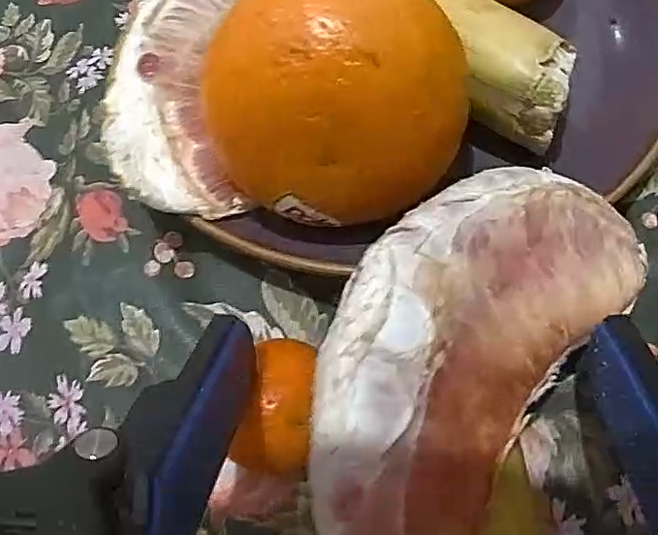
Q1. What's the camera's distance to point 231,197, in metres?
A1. 0.160

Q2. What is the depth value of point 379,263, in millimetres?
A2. 106

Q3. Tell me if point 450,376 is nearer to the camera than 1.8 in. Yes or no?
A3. no

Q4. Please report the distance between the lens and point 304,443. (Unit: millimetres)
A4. 129

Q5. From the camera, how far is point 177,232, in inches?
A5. 6.9

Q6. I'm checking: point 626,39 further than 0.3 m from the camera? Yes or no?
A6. no

